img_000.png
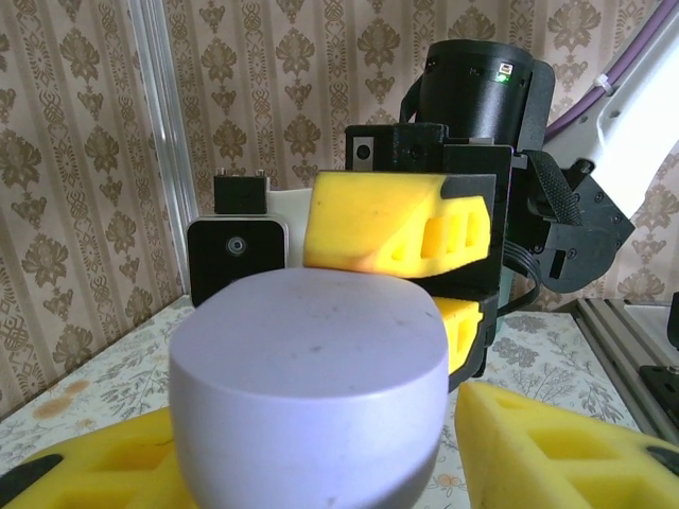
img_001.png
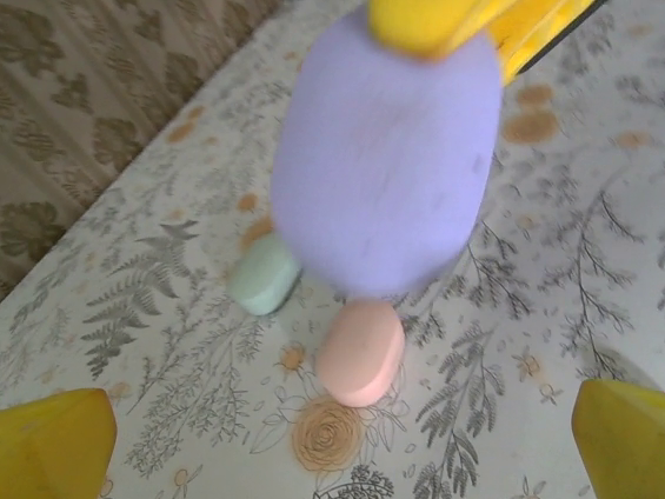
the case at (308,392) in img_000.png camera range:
4 cm
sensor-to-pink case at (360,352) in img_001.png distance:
24 cm
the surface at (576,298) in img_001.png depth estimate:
24 cm
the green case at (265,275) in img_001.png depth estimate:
31 cm
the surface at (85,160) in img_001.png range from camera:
53 cm
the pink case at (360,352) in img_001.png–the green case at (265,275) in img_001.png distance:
10 cm
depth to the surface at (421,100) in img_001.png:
8 cm
